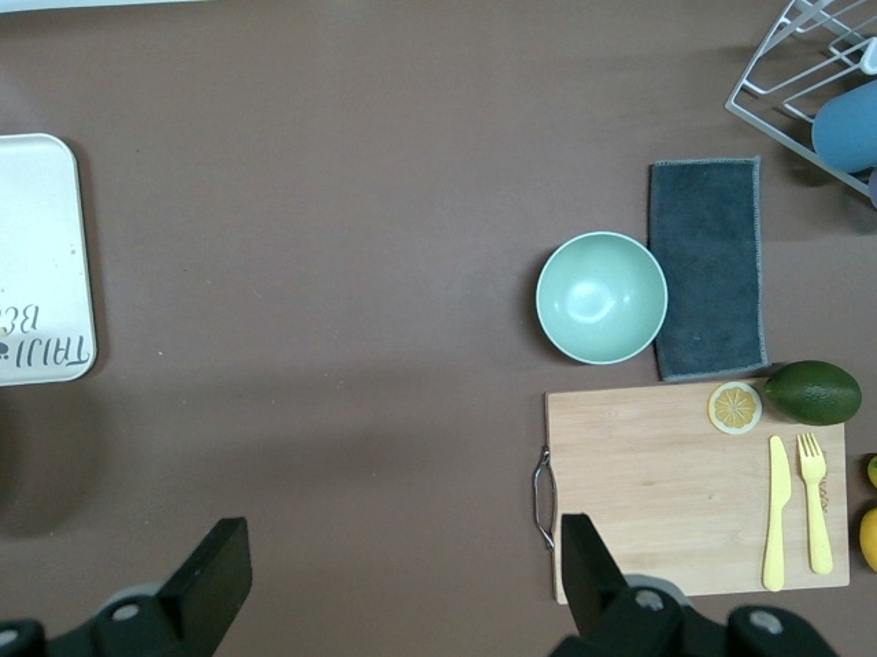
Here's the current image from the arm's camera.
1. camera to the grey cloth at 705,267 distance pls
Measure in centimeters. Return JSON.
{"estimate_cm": 57.9}
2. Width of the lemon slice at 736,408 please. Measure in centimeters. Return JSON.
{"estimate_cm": 5.9}
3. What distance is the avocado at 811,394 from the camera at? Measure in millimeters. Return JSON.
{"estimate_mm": 517}
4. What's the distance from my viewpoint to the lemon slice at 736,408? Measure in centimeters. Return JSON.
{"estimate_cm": 57.4}
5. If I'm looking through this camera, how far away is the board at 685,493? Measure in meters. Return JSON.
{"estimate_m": 0.579}
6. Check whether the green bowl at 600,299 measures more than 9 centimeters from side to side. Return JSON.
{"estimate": true}
